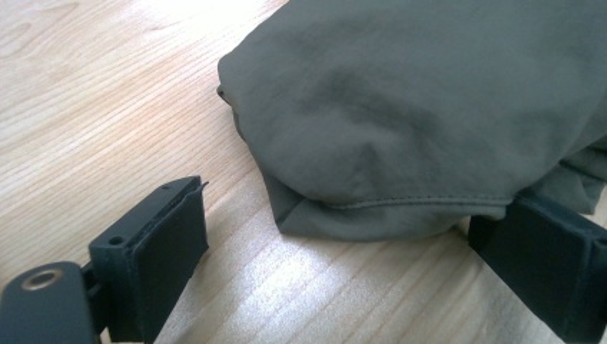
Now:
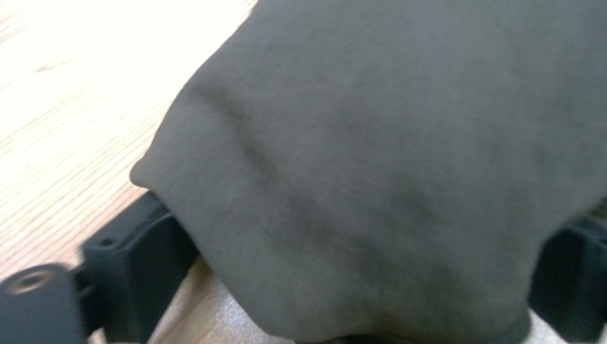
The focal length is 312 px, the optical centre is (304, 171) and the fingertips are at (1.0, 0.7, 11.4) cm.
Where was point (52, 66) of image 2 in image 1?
[162, 27]
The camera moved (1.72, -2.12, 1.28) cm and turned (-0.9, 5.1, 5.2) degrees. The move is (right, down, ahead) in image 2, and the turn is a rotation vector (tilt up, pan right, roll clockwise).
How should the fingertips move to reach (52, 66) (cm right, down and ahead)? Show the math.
Match in image 1: (162, 27)
Lens distortion: small
Corrected for the turn = (162, 27) rotated by (0.9, -5.1, -5.2) degrees = (112, 29)
Parallax in x = 112 - 52 = 60 px
Pixels from centre = 112 - 304 = -192 px
Depth = (focal length × move right - pixels from centre × move ahead) / parallax = (312 × 1.72 - (-192) × 1.28) / 60 = (536.64 - (-245.76)) / 60 = 782.4 / 60 = 13.0 cm
Right of the camera = (x - centre x) × depth / focal length = (52 - 304) × 13.0 / 312 = -10.5 cm
Down from the camera = (y - centre y) × depth / focal length = (66 - 171) × 13.0 / 312 = -4.4 cm
From the fingertips = (right, down, depth) - fingertips = (-10.5, -4.4, 13.0) - (1.0, 0.7, 11.4) = (-11.5, -5.1, 1.6) cm
Would closing now pinch that exact spot? no
